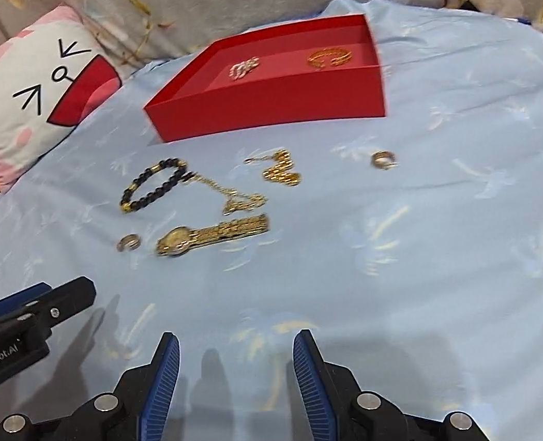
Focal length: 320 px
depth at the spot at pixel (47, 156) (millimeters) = 512
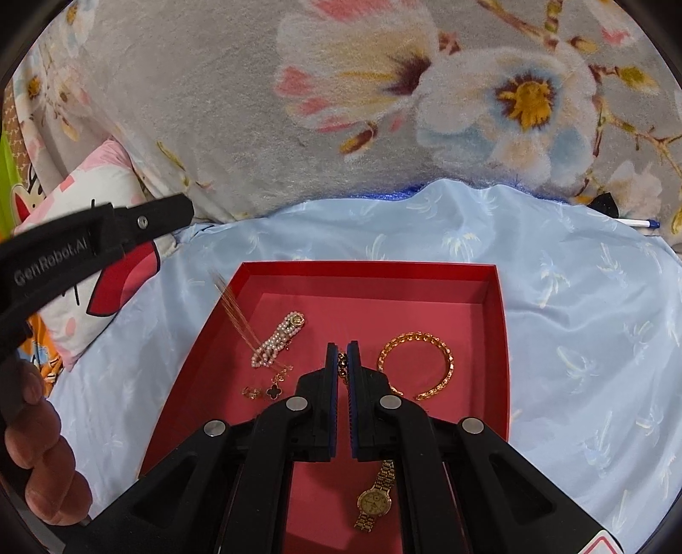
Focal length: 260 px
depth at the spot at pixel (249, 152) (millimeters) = 305
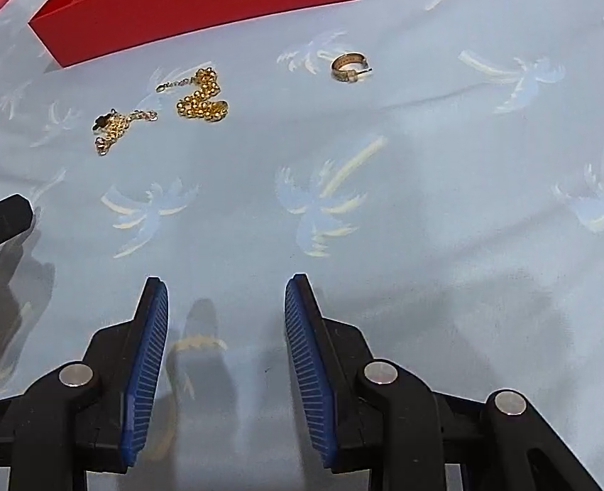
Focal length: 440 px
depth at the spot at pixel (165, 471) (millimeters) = 119
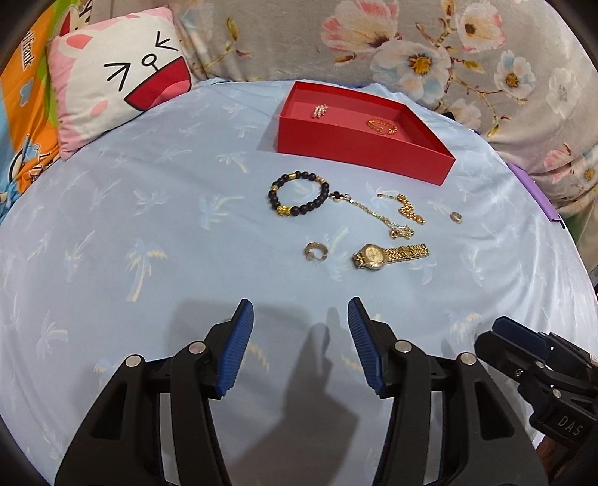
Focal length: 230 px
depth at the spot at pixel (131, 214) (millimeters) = 178
